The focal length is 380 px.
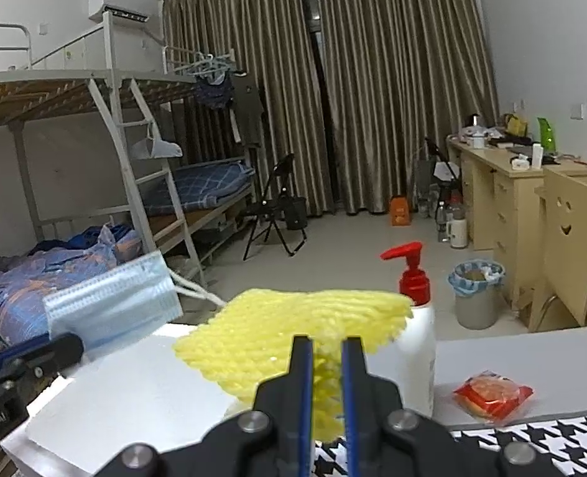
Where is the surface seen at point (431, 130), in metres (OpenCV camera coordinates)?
(1.318, -1.053, 3.427)

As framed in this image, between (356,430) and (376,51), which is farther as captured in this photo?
(376,51)

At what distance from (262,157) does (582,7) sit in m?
3.175

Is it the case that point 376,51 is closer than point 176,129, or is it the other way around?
point 376,51

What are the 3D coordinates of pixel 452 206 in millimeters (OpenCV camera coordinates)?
(1216, -255, 2752)

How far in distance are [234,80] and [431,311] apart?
3.338m

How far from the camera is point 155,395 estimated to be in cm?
31.6

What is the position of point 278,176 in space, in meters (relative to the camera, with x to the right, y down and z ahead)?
(-0.123, -0.485, 2.994)

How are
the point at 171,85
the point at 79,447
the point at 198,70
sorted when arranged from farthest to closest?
the point at 198,70 > the point at 171,85 > the point at 79,447

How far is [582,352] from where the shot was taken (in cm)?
37.3

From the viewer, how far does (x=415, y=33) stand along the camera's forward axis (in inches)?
123.79

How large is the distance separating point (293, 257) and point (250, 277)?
1.333 feet

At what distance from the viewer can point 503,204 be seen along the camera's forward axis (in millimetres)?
1706

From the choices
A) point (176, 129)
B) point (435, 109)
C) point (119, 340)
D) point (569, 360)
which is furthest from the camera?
point (176, 129)

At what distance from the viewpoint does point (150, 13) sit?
136.48 inches

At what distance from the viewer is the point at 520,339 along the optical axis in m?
0.439

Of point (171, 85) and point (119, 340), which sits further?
point (171, 85)

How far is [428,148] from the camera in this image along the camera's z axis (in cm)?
313.3

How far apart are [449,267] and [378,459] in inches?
98.07

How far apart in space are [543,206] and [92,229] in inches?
87.63

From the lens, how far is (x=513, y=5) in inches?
85.19

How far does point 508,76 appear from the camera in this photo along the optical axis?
2674 mm

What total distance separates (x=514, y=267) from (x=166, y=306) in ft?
5.923
